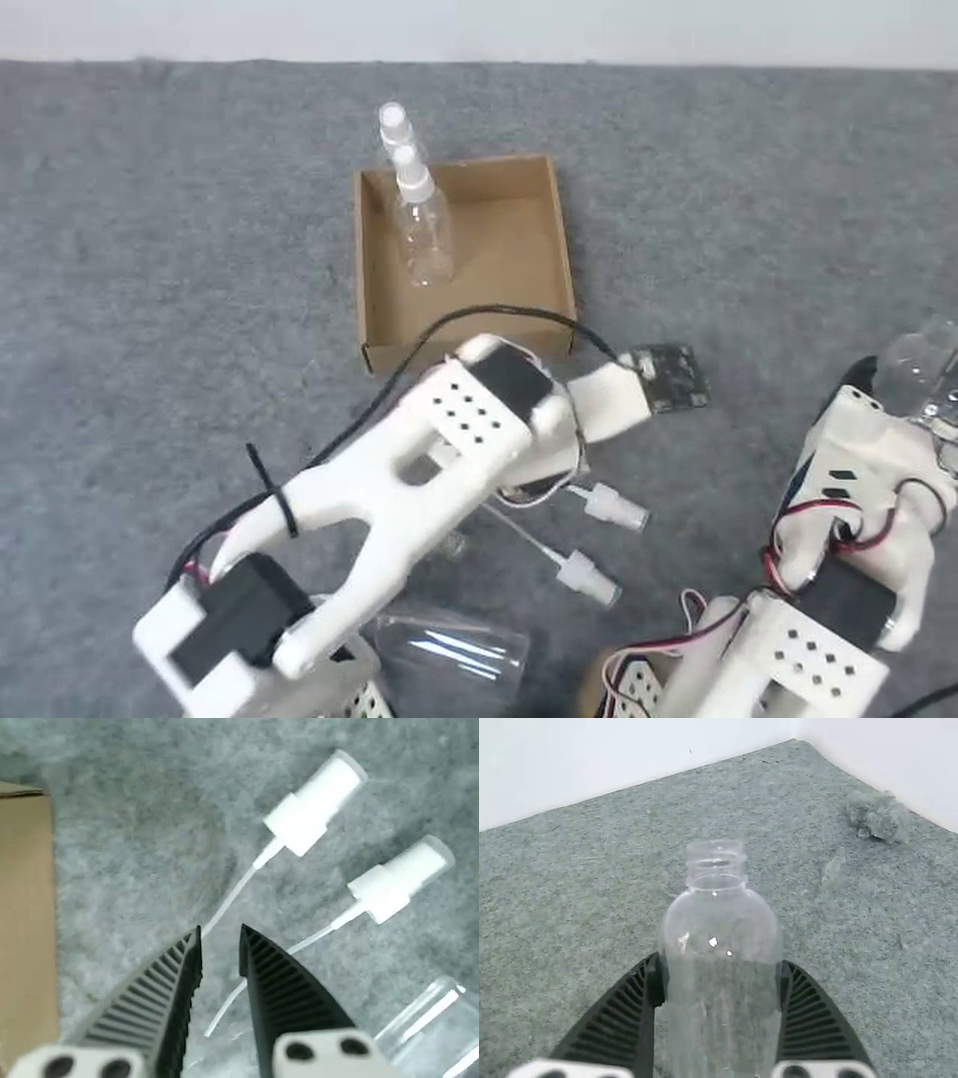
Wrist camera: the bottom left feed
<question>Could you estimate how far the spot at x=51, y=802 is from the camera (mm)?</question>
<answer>Approximately 155 mm</answer>
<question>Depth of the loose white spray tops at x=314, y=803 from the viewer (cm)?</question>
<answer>Approximately 14.4 cm</answer>
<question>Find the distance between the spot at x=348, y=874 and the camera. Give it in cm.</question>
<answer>Approximately 15.7 cm</answer>
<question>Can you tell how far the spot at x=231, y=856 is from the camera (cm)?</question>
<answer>Approximately 15.8 cm</answer>
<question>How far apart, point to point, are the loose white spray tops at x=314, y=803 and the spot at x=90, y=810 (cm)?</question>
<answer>Approximately 10.0 cm</answer>
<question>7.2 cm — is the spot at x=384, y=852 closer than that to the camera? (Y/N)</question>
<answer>N</answer>
